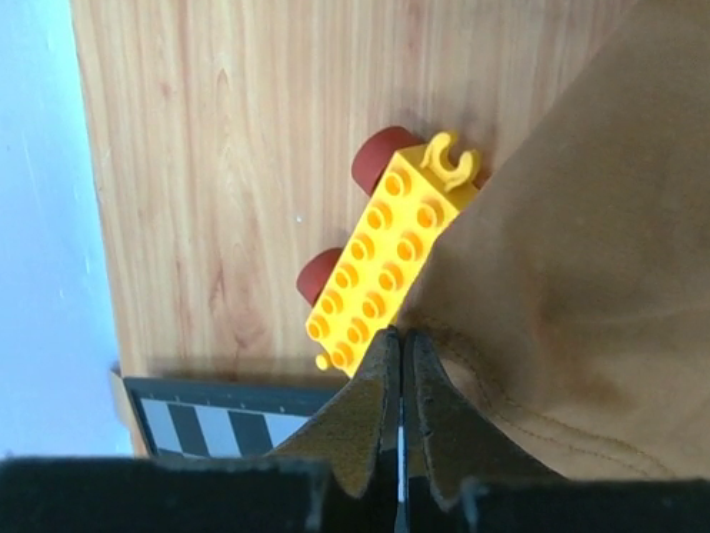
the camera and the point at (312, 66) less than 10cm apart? no
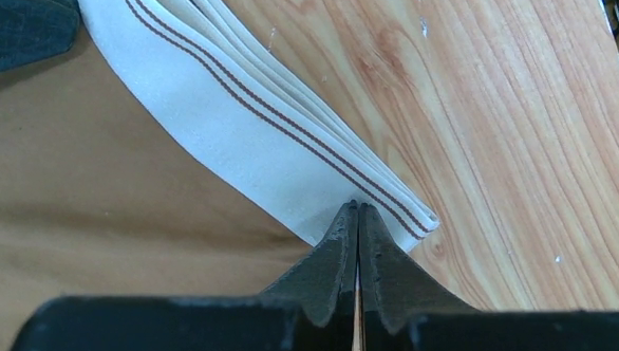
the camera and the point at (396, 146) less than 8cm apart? no
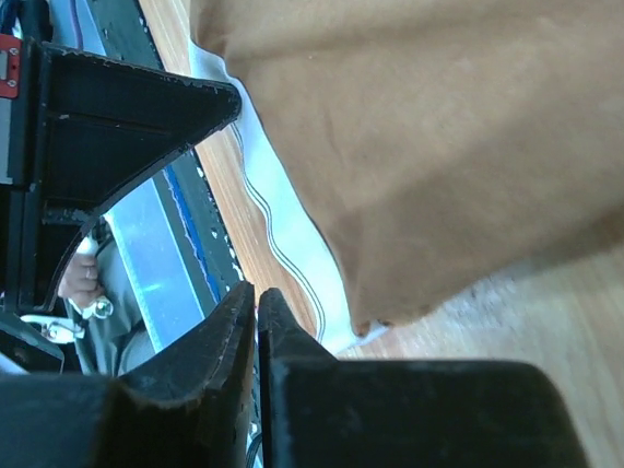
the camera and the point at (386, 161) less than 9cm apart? no
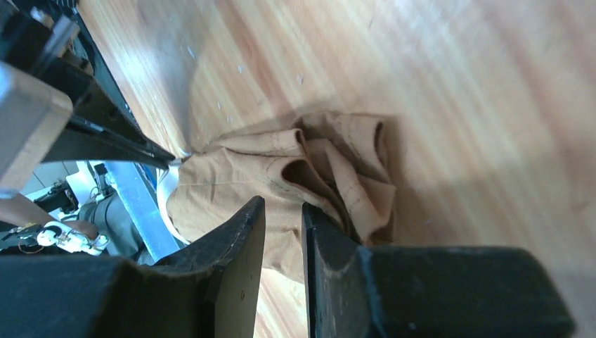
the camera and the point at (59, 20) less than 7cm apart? no
